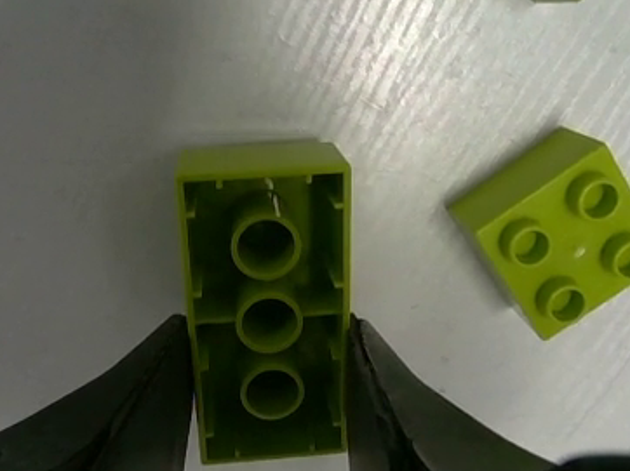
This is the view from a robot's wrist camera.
width check, the lime-green brick seen at (556, 221) vs 1 centimetre: is it wider
(yes/no) Answer: yes
Tell me if the lime brick seen at (261, 207) is wider than 7 centimetres. (yes/no) Answer: no
Next: overall length of the lime brick seen at (261, 207). Answer: ~6.5 centimetres
